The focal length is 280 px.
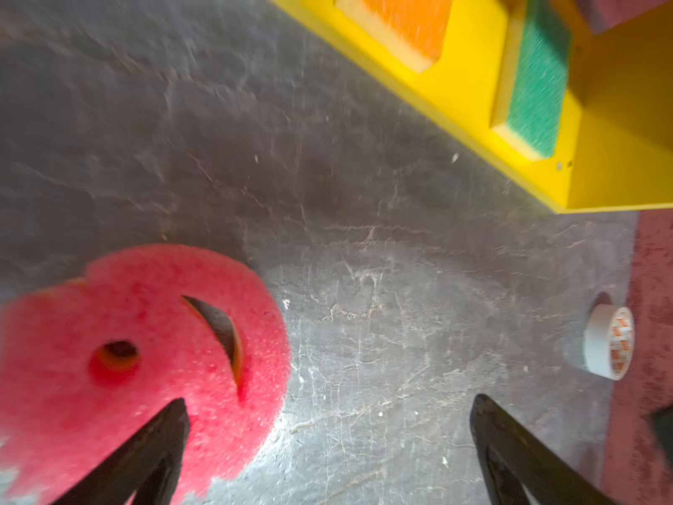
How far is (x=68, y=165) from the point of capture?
0.12 m

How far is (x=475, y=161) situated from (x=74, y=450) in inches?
11.98

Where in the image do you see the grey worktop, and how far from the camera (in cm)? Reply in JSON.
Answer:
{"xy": [344, 197], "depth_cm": 18.9}

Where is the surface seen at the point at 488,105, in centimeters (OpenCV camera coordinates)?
(12.8, -11.7, 24.3)

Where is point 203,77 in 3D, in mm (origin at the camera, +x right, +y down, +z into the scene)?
(-68, -84, 143)

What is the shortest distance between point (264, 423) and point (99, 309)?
82 millimetres

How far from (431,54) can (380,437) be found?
0.814ft

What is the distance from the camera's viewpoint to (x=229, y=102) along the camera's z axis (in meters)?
0.15

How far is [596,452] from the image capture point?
0.43 m

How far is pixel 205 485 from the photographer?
120mm

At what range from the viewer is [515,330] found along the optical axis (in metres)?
0.30

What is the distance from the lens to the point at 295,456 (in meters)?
0.18

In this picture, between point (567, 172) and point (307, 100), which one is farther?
point (567, 172)

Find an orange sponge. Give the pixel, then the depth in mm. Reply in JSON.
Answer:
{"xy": [409, 26], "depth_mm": 170}

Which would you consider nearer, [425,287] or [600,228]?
[425,287]

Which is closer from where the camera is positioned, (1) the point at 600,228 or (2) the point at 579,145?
(2) the point at 579,145

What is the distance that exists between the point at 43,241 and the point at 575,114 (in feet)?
1.52

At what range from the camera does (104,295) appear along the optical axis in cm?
9.9

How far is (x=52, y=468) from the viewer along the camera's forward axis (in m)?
0.10

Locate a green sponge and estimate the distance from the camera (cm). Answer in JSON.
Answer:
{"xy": [538, 83], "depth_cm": 24.3}
